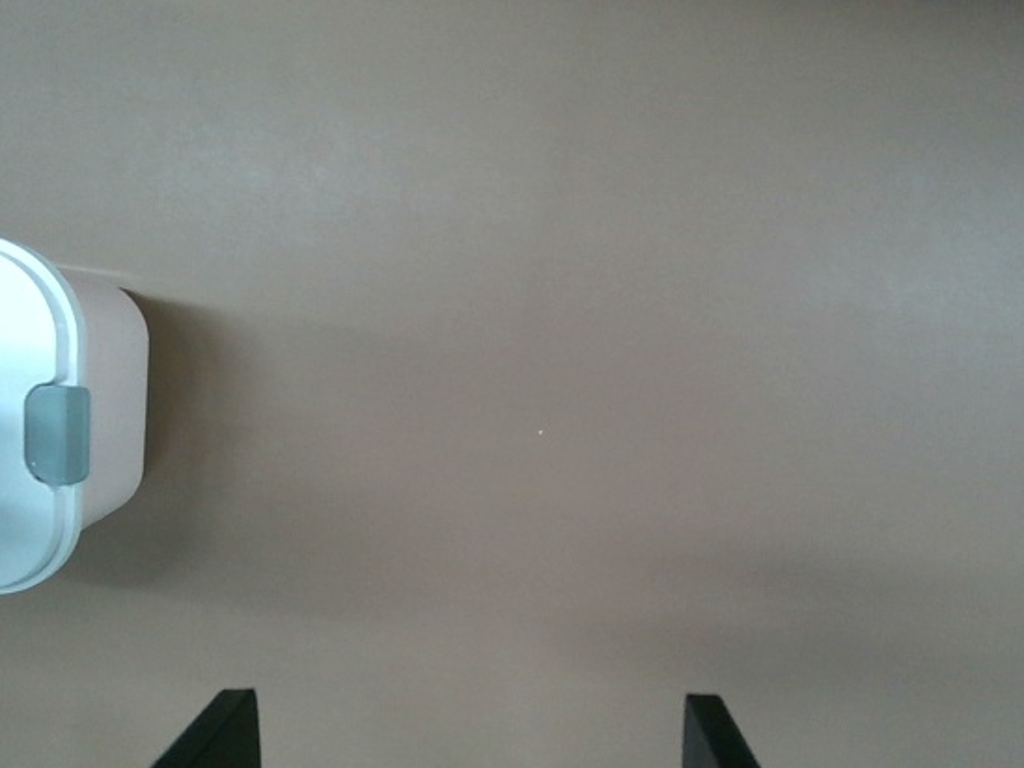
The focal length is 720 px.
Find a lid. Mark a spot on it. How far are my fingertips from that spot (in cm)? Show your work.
Where the fingertips would meet: pixel (479, 713), depth: about 16.4 cm
Lid: pixel (6, 396), depth: about 45.6 cm
Ahead = object depth - fingertip depth = 45.6 - 16.4 = 29.2 cm
Right of the fingertips: about -32.1 cm
Down from the fingertips: about -9.4 cm
Straight-line distance = sqrt(ahead^2 + right^2 + down^2) = sqrt(29.2^2 + (-32.1)^2 + (-9.4)^2) = 44.4 cm
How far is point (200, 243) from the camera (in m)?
0.589
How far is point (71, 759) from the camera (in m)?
0.672
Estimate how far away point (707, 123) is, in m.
0.569
